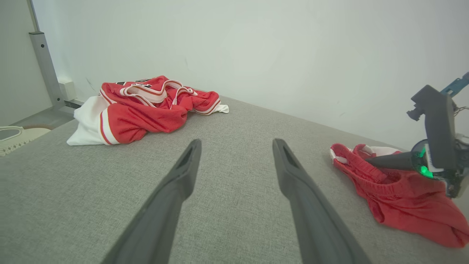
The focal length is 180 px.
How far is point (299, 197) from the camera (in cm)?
7.1
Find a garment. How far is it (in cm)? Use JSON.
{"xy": [136, 107], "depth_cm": 27.3}
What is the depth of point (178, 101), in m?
0.334
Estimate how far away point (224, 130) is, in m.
0.337
